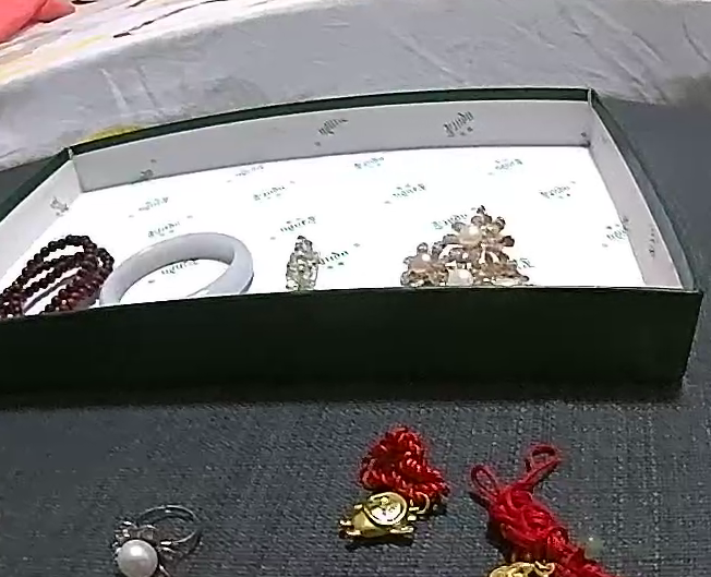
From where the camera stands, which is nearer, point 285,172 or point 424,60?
point 285,172

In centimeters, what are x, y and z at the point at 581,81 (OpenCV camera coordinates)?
(18.3, -17.8, 51.5)

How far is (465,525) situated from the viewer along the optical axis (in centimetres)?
16.5

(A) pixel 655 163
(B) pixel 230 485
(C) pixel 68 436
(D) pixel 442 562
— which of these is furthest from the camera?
(A) pixel 655 163

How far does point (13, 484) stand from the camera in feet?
0.660

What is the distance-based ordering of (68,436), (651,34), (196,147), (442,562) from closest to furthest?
(442,562), (68,436), (196,147), (651,34)

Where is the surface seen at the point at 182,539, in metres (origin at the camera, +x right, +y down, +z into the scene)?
(-0.048, 0.068, 0.171)

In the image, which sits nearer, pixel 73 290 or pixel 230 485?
pixel 230 485

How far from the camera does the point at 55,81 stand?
63.1cm

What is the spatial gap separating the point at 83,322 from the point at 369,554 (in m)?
0.126

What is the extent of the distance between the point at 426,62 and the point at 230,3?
0.345 m

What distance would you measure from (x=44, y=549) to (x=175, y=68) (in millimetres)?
517

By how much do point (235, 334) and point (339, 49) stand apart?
411 mm

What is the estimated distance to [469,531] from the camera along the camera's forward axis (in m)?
0.163

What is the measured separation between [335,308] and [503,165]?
189 millimetres

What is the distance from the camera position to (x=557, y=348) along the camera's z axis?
0.650 feet

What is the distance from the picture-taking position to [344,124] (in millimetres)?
386

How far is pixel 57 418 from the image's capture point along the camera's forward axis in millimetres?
227

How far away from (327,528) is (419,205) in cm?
18.8

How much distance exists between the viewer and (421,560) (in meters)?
0.157

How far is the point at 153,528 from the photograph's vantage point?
0.581 ft

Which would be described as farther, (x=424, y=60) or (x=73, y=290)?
(x=424, y=60)

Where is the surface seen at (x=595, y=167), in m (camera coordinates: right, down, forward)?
(0.127, -0.070, 0.341)
